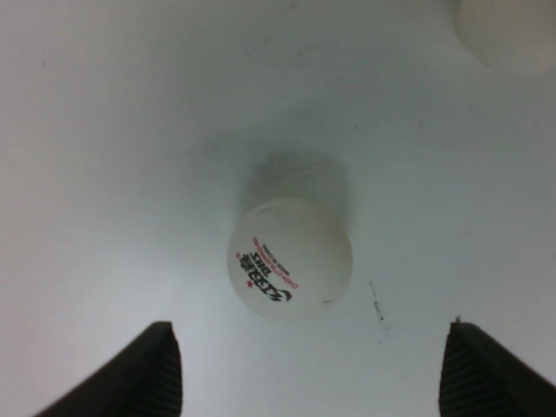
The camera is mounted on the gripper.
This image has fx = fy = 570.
The distance between the lens and point <458, 122> is 19.7cm.
The distance between the lens and point <250, 293> is 16.5cm.
The distance between the lens and point <339, 102> is 19.1cm.
